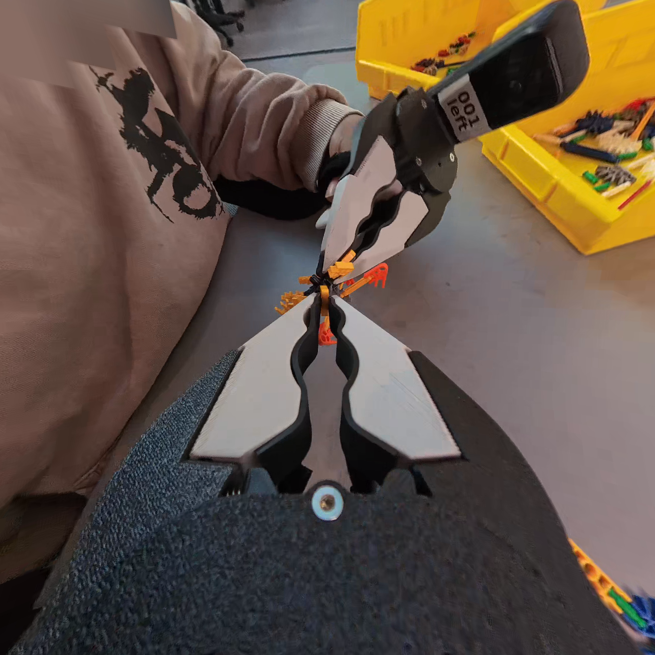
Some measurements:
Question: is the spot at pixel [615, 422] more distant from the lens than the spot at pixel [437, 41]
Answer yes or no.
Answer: no

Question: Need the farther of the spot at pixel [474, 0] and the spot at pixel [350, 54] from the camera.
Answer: spot at pixel [350, 54]

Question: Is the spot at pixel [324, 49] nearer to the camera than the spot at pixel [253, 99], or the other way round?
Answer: spot at pixel [253, 99]

